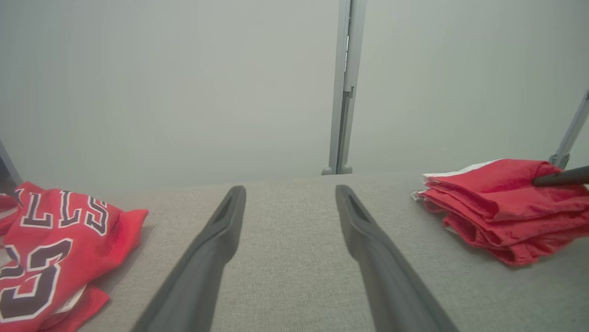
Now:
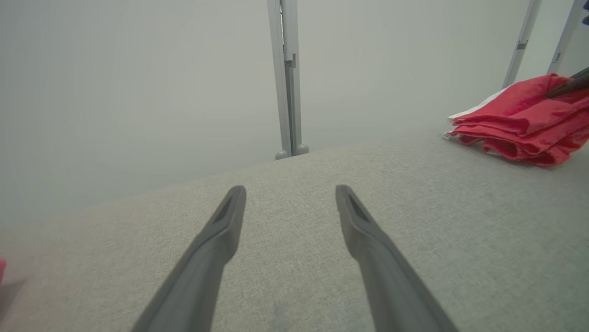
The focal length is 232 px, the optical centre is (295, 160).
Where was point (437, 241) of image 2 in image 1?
[443, 257]
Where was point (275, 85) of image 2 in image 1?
[331, 111]
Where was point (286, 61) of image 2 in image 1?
[345, 91]
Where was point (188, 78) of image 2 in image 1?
[263, 98]
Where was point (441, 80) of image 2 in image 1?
[497, 123]
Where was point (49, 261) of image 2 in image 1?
[166, 216]
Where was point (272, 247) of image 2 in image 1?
[318, 236]
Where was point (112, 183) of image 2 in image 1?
[190, 171]
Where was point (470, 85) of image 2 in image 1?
[528, 131]
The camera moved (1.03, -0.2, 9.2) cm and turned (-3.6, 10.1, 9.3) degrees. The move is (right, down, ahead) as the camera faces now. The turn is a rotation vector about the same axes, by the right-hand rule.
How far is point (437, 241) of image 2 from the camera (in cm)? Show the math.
Match in image 1: (443, 257)
Lens distortion: small
Without the rotation = (443, 257) rotated by (3.6, -10.1, -9.3) degrees = (399, 213)
Parallax in x = 399 - 437 = -38 px
Pixels from centre = 399 - 295 = 104 px
Depth = (focal length × move right - pixels from centre × move ahead) / parallax = (232 × 1.03 - 104 × 9.2) / (-38) = (238.96 - 956.8) / (-38) = -717.84 / (-38) = 18.9 cm
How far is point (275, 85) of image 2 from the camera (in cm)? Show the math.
Match in image 1: (331, 111)
Lens distortion: small
Without the rotation = (331, 111) rotated by (3.6, -10.1, -9.3) degrees = (281, 94)
Parallax in y = 94 - 85 = 9 px, too small to triangulate
Depth ≈ 63.1 cm
